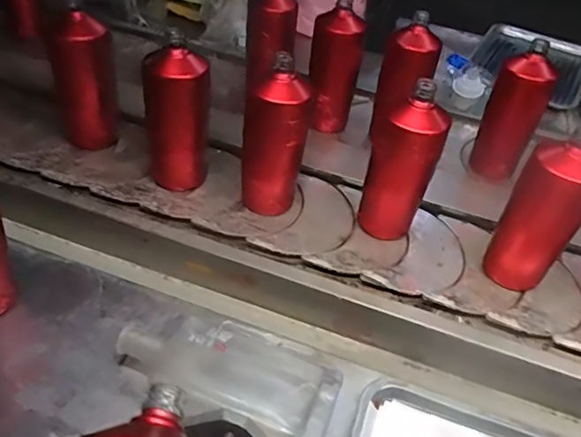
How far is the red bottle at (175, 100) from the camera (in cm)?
71.2
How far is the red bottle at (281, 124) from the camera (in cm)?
68.5
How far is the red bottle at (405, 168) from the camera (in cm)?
66.2
